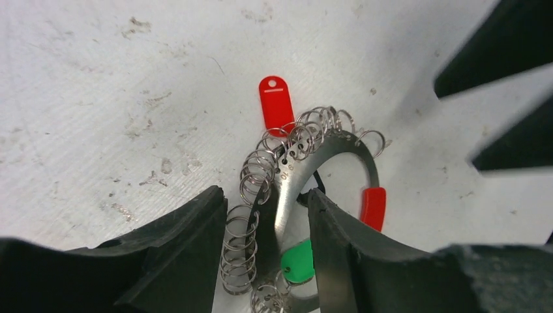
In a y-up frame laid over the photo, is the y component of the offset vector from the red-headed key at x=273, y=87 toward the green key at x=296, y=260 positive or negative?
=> negative
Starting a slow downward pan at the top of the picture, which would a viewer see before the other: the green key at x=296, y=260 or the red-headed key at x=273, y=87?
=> the red-headed key
